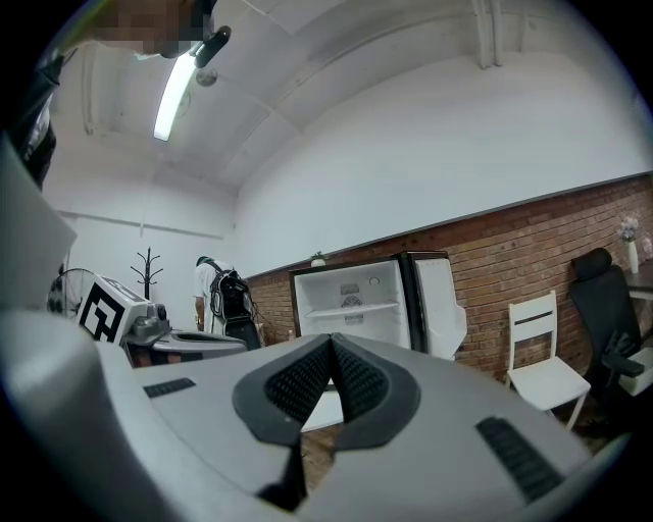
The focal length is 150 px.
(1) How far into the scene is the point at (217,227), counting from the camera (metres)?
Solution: The point at (217,227) sits about 2.323 m away.
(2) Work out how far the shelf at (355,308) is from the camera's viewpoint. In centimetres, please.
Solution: About 58.5 cm.
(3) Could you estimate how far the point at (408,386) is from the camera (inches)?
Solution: It's roughly 1.7 in from the lens.
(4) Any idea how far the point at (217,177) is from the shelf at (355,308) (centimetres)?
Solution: About 316.7 cm apart.
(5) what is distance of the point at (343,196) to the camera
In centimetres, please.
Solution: Approximately 121.6 cm.
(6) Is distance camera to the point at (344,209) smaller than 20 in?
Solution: no
